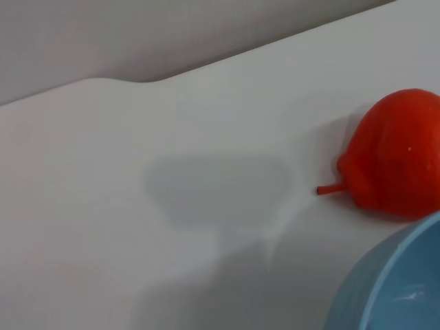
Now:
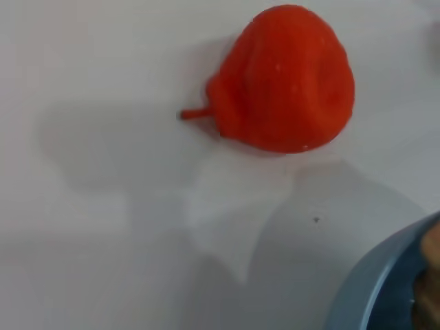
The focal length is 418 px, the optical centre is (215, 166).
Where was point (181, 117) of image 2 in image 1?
[317, 193]
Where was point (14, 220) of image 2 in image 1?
[193, 294]
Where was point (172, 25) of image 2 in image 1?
[297, 112]
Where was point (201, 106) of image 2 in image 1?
[335, 182]
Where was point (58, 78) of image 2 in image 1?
[211, 170]
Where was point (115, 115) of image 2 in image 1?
[260, 197]
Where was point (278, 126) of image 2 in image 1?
[416, 199]
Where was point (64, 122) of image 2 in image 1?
[221, 207]
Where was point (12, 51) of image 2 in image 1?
[175, 153]
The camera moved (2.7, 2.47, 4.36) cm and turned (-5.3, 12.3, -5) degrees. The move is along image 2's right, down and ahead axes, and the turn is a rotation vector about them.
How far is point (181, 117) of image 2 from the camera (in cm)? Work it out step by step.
Same point in image 1: (317, 193)
Lens distortion: small
Corrected for the turn = (317, 193) rotated by (5.3, -12.3, 5) degrees = (224, 159)
Shift in x = 224 - 181 = 43 px
Pixels from centre = 224 - 215 = 9 px
Depth = (focal length · move right - pixels from centre · move ahead) / shift = (418 · 2.7 - 9 · 4.36) / 43 = (1128.6 - 39.24) / 43 = 1089.36 / 43 = 25.3 cm
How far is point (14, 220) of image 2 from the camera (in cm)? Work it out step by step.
Same point in image 1: (193, 294)
Lens distortion: small
Corrected for the turn = (193, 294) rotated by (5.3, -12.3, 5) degrees = (93, 250)
Shift in x = 93 - 14 = 79 px
Pixels from centre = 93 - 215 = -122 px
Depth = (focal length · move right - pixels from centre · move ahead) / shift = (418 · 2.7 - (-122) · 4.36) / 79 = (1128.6 - (-531.92)) / 79 = 1660.52 / 79 = 21.0 cm
